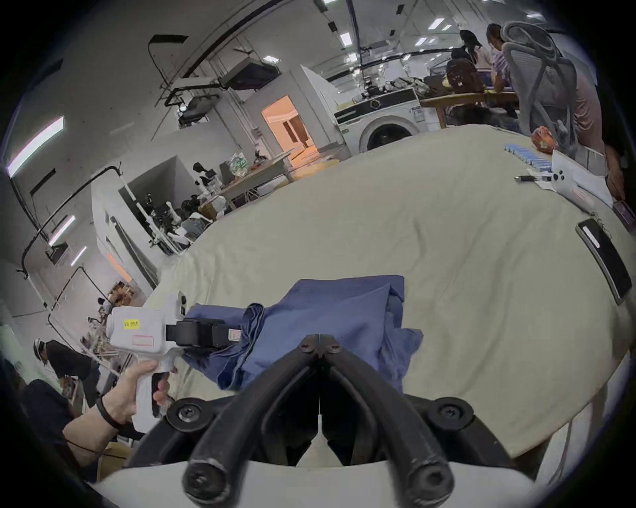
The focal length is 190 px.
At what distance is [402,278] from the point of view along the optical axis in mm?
218

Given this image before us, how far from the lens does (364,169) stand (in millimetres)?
641

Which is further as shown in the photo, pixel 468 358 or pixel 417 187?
pixel 417 187

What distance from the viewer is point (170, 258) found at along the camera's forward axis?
9.999ft

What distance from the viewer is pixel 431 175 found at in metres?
0.38

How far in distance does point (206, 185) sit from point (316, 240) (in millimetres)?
3842

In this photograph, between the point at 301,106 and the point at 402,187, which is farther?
the point at 301,106

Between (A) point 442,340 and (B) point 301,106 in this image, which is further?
(B) point 301,106

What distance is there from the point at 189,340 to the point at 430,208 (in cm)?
42.4

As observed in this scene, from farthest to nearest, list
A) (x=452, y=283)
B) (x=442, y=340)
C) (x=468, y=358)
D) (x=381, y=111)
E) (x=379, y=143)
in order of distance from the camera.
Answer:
(x=379, y=143) > (x=381, y=111) > (x=452, y=283) > (x=442, y=340) > (x=468, y=358)

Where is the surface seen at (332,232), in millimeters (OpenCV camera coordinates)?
(31, -45, 390)

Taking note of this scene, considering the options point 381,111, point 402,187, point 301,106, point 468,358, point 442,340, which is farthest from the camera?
point 301,106

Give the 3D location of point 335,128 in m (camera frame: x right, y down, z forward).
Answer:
(0.534, -3.846, 4.935)

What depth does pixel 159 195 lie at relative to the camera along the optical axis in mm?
4389

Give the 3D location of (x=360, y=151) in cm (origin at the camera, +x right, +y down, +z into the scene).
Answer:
(29.4, -71.4, 116.4)

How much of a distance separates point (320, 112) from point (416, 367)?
20.694 feet

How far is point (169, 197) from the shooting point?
14.760 feet

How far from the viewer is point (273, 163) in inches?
42.75

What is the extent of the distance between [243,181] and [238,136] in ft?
17.33

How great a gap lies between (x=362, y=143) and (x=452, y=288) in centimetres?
124.8

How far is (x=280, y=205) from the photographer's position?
0.77m

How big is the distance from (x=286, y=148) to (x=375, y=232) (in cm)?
648.7

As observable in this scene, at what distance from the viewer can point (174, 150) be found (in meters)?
3.49
